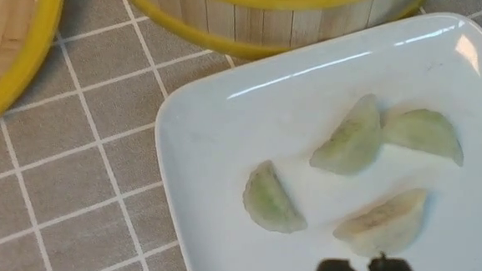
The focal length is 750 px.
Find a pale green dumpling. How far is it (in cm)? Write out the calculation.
Position in the image: (418, 130)
Edges: (388, 120), (458, 142)
Apparent span = sqrt((458 - 388)^2 + (142 - 120)^2) = 73 px
Real span: about 4.6 cm
Depth = focal length * real span / apparent span = 750 * 4.6 / 73 = 47.3 cm
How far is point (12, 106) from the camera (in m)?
0.462
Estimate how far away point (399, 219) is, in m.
0.436
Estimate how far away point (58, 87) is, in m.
0.472
